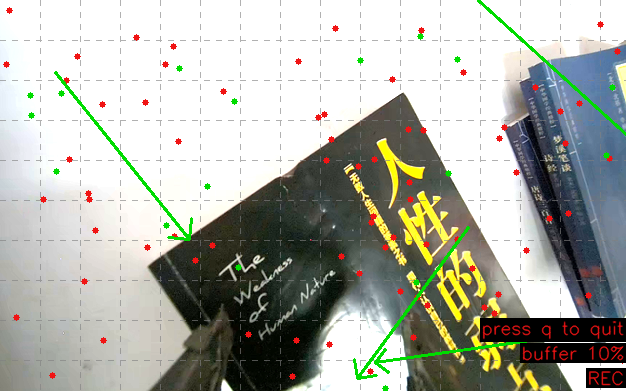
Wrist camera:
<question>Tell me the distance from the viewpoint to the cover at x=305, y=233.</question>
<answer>11.3 centimeters.</answer>
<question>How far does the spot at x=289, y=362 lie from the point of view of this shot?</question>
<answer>11.0 centimeters.</answer>
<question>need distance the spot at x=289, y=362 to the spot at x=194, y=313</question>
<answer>4.5 centimeters.</answer>
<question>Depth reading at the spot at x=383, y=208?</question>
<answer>12.4 centimeters.</answer>
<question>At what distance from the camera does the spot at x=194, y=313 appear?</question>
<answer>9.9 centimeters.</answer>
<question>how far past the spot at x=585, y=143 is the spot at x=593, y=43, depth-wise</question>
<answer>8.9 centimeters.</answer>
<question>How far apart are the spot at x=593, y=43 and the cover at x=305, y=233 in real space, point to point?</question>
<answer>40.7 centimeters.</answer>
